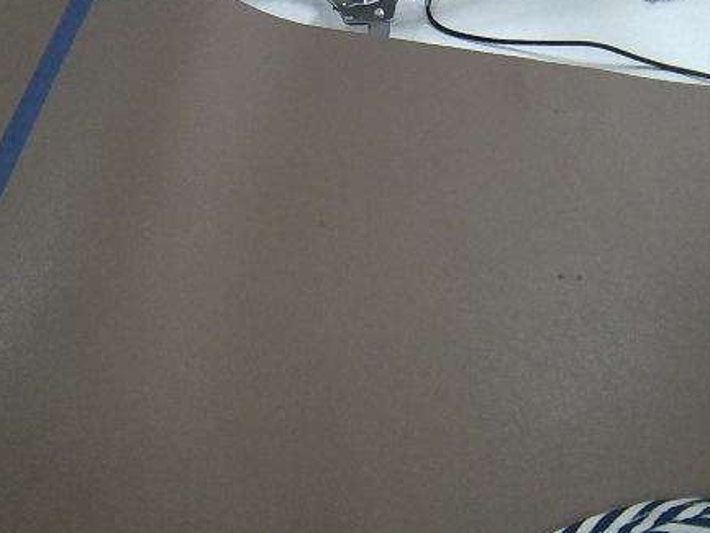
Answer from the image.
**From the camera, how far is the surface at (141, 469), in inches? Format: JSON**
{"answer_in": 8.7}

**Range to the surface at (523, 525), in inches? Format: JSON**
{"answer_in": 8.8}

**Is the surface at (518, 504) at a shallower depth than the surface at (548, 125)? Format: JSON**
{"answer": true}

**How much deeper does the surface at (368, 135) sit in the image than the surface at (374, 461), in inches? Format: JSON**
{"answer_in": 3.5}

